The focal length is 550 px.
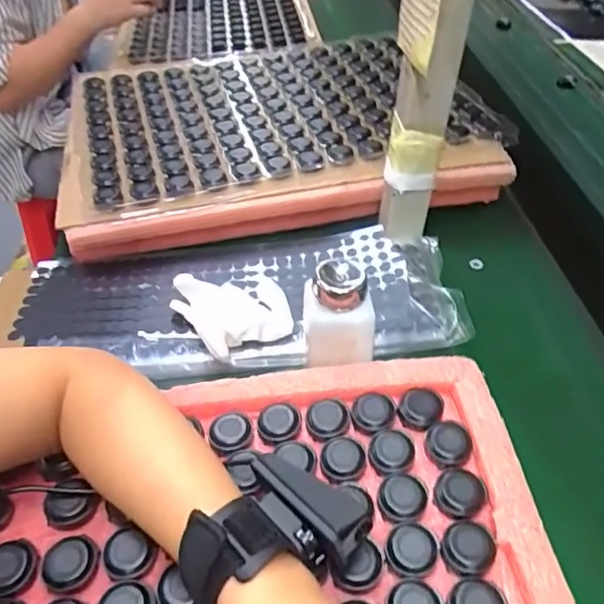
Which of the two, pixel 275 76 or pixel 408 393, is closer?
pixel 408 393

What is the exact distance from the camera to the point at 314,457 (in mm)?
357

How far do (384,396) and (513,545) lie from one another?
118mm

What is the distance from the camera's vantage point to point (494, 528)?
0.316 meters

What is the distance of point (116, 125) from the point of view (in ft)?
2.319

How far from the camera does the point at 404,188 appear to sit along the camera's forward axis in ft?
1.804

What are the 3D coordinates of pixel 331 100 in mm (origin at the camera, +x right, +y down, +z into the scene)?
(40, -270, 740)

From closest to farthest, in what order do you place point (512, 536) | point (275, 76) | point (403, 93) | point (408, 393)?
point (512, 536) < point (408, 393) < point (403, 93) < point (275, 76)

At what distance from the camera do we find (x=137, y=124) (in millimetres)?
715

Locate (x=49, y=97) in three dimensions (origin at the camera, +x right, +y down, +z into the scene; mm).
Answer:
(-526, -426, 1154)

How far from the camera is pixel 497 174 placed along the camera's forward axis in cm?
63.6

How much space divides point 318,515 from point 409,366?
0.144 meters

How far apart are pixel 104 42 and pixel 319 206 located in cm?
85.8

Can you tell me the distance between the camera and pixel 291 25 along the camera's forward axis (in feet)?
4.086

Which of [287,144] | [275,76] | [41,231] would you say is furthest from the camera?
[41,231]

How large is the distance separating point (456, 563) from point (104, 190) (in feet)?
1.600

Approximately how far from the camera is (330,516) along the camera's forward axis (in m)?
0.281

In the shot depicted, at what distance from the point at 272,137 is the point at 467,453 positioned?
46.2 centimetres

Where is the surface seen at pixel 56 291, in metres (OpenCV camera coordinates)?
(-0.256, -0.011, 0.577)

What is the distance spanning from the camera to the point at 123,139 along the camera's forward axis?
681 mm

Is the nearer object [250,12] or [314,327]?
[314,327]

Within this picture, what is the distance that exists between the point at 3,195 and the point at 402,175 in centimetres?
104.1

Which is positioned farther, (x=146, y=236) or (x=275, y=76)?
(x=275, y=76)
